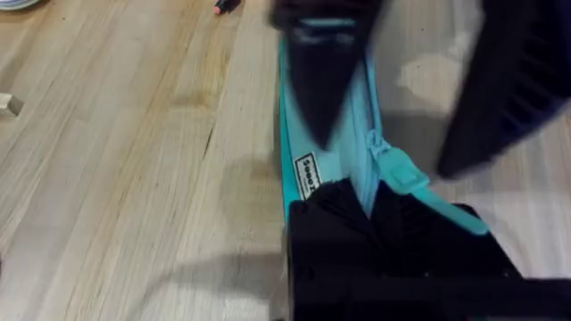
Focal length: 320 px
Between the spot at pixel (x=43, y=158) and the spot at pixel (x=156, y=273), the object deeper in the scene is the spot at pixel (x=43, y=158).
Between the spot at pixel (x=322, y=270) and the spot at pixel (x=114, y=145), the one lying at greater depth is the spot at pixel (x=114, y=145).
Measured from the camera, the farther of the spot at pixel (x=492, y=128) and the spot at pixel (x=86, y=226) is the spot at pixel (x=86, y=226).
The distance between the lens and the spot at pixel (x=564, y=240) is 10.2 inches.
